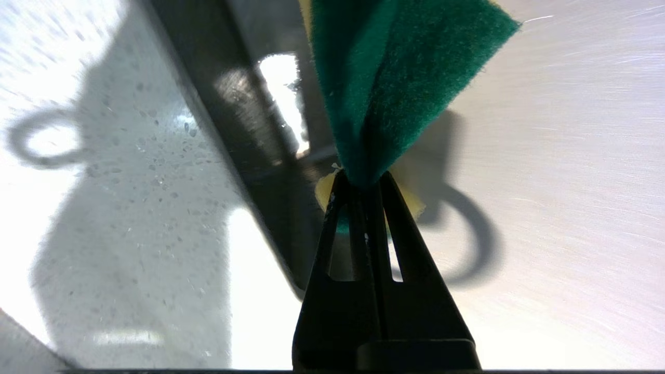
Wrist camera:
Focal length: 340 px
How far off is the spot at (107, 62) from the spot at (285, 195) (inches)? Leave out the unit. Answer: 4.6
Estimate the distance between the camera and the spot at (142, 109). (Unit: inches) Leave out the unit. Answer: 7.2
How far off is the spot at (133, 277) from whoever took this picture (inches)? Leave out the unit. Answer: 8.6
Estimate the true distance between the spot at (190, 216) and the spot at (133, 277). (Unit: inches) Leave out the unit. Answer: 2.3
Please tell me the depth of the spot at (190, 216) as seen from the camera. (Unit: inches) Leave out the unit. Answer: 8.2
